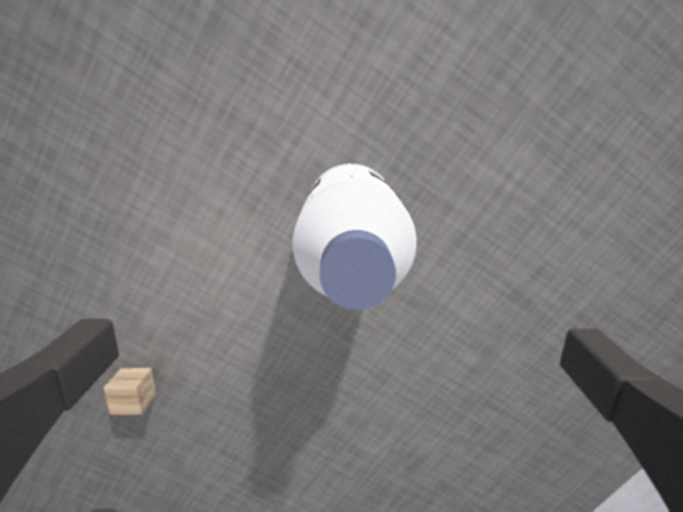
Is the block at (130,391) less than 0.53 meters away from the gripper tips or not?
Yes

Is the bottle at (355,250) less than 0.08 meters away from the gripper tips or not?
Yes

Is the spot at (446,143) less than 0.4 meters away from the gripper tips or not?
Yes

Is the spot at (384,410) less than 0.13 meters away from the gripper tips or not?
No

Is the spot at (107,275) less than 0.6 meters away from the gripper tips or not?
Yes

